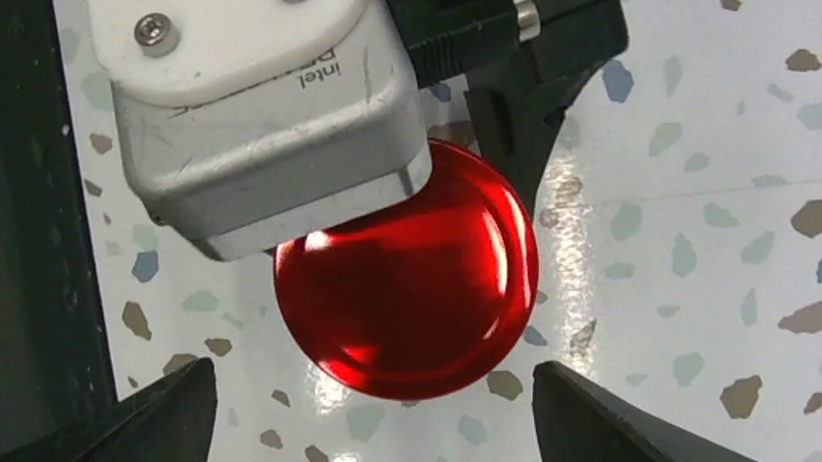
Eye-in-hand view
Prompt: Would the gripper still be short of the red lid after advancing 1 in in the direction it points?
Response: nope

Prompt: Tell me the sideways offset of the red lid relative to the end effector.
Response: right 0.3 in

